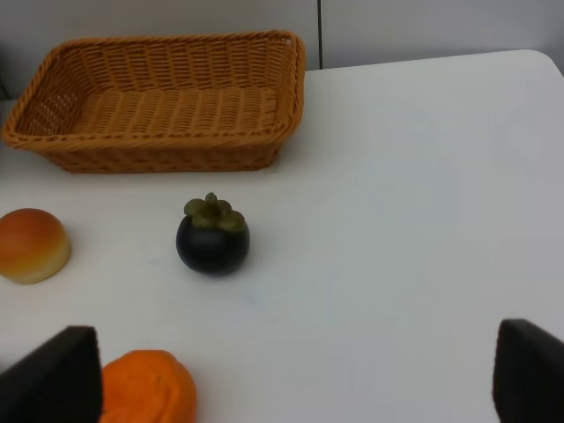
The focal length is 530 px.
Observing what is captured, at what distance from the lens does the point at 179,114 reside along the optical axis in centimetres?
62.8

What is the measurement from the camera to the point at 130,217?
0.522 metres

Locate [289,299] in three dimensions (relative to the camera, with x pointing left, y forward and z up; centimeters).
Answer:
(-0.8, 43.9, -7.0)

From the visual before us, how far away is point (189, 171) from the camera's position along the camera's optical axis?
1.829ft

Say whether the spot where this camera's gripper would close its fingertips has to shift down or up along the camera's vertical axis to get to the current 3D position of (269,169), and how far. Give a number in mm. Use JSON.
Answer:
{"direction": "up", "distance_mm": 78}

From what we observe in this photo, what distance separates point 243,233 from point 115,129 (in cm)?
26.6

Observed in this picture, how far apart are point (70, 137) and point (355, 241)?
0.285m

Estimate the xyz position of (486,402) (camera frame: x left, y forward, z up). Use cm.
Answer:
(-14.1, 36.7, -12.8)

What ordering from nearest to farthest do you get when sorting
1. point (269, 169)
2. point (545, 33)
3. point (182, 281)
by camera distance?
point (182, 281) < point (269, 169) < point (545, 33)

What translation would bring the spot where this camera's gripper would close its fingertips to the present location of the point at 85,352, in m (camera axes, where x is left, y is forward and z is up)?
(0.045, -0.010, 0.002)

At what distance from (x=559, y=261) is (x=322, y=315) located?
0.656ft

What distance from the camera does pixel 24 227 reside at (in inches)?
18.04

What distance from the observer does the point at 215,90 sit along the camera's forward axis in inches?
25.84

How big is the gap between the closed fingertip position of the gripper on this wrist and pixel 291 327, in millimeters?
307

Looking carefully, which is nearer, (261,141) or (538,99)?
(261,141)

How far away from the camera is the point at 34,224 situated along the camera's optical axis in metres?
0.464

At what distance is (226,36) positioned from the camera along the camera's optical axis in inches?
24.58

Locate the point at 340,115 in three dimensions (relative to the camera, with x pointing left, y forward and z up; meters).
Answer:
(-0.068, 0.603, 0.113)

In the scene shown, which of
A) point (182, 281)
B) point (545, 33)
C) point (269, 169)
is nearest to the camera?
point (182, 281)

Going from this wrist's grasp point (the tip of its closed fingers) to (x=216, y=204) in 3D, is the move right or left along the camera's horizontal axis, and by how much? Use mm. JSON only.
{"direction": "left", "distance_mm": 58}

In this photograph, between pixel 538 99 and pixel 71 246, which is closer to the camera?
pixel 71 246

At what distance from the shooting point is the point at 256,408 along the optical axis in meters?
0.378

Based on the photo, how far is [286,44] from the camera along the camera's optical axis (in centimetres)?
62.2

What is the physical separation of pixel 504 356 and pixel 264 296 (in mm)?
336

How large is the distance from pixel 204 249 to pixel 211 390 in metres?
0.107

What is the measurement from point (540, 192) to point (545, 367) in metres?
0.444
